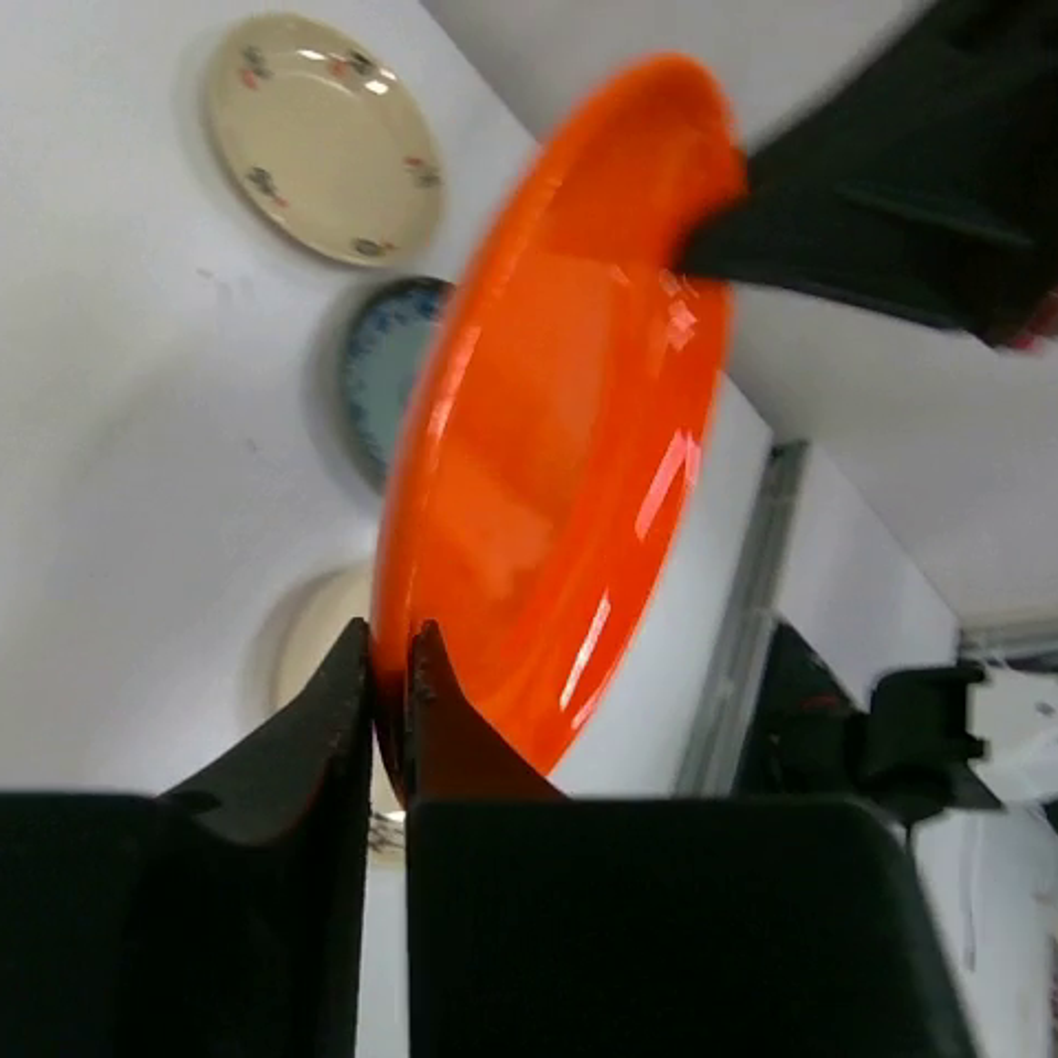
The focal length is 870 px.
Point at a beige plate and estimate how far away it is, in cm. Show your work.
Position in the image: (325, 142)
Edges: (226, 40), (426, 240)
Apparent size = sqrt((426 - 226)**2 + (240 - 40)**2) = 283 px
True size ~ 15.0 cm
Depth = focal length * true size / apparent size = 870 * 15.0 / 283 = 46.1 cm
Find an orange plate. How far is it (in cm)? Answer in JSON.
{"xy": [565, 395], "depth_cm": 19.6}
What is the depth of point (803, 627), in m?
0.67
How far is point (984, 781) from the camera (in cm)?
48.5
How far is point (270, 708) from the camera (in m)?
0.40
